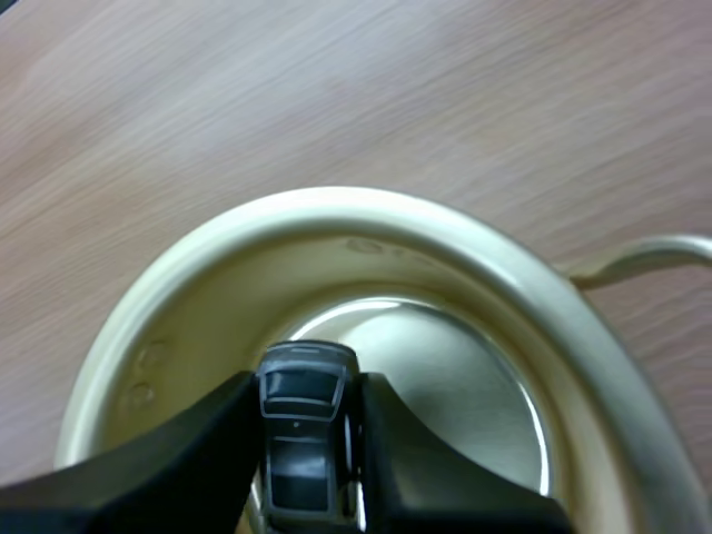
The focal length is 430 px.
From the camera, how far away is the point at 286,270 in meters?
0.145

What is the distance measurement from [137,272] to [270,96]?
11.3 cm

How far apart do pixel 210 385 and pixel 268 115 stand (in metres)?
0.128

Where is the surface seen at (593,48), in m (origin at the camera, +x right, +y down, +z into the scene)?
(0.088, -0.084, 0.161)

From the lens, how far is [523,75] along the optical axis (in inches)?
6.63

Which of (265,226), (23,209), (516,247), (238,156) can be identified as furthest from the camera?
(23,209)

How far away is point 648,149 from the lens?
0.149 metres

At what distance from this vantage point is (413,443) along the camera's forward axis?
0.239 feet

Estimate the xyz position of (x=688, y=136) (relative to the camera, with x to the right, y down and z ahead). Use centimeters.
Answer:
(11.2, -4.6, 14.5)

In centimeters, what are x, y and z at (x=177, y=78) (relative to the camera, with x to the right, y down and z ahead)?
(-9.9, -10.6, 23.5)

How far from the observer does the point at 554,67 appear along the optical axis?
0.540 ft

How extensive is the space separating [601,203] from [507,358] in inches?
2.54

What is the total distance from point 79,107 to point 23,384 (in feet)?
0.545

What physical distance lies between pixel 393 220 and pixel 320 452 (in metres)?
0.057

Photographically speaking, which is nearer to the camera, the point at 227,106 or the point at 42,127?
the point at 227,106

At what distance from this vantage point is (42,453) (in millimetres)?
227

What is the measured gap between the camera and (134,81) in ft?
0.810

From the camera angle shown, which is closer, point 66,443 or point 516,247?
point 516,247

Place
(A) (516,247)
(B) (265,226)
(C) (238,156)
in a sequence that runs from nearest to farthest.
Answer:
(A) (516,247) → (B) (265,226) → (C) (238,156)

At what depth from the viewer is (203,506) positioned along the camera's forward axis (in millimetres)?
77

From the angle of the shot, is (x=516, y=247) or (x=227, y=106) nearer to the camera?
(x=516, y=247)

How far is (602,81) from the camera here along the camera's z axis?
0.158 meters

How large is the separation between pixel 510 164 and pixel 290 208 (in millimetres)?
94
